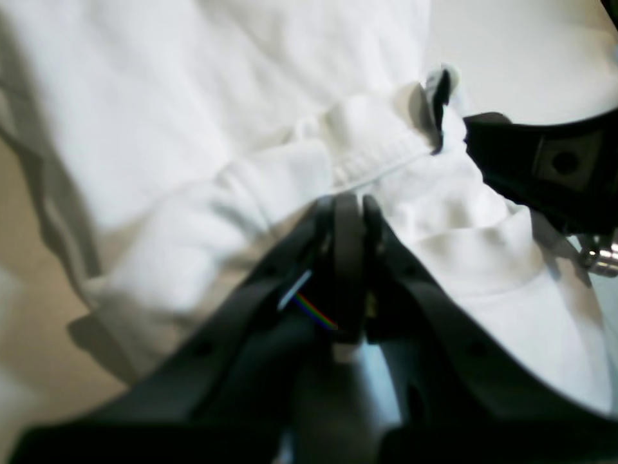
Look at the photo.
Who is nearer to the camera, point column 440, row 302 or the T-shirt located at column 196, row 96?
Point column 440, row 302
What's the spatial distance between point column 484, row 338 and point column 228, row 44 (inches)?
5.4in
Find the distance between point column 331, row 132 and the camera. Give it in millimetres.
141mm
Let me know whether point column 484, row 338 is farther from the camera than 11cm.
No
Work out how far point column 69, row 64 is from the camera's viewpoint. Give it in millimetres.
110mm
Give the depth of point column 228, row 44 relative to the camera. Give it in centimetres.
14.1cm
